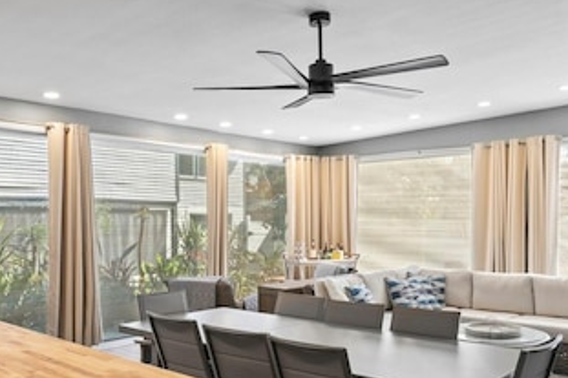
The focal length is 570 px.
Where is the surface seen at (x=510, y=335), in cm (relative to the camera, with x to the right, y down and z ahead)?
(121, 78, 304)

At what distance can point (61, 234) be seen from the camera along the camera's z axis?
5775 millimetres

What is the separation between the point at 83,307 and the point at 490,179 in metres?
4.89

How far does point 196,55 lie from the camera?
4.19 m

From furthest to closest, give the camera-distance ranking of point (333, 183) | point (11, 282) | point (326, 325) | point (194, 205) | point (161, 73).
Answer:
point (333, 183), point (194, 205), point (11, 282), point (161, 73), point (326, 325)

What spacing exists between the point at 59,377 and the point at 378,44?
3039 mm

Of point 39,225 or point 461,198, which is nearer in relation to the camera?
point 39,225

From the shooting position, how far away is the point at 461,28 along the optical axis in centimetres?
370

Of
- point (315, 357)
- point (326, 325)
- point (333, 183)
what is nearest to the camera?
point (315, 357)

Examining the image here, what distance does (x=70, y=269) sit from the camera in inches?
228

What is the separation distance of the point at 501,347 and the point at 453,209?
502 centimetres

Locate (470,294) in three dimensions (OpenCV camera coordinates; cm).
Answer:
(205, 118, 629)

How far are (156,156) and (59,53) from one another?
2947 mm

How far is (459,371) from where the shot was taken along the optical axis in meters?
2.33

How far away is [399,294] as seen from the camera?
614 cm

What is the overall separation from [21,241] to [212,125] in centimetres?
264

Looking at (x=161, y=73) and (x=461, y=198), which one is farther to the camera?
(x=461, y=198)

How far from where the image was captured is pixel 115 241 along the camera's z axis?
6527 mm

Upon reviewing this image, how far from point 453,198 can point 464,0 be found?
4.72 metres

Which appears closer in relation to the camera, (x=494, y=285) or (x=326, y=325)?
(x=326, y=325)

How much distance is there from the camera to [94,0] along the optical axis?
3.18 metres

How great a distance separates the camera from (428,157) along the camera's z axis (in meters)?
7.88

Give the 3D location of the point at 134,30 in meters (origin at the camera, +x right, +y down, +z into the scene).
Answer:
(-0.96, -1.00, 3.65)
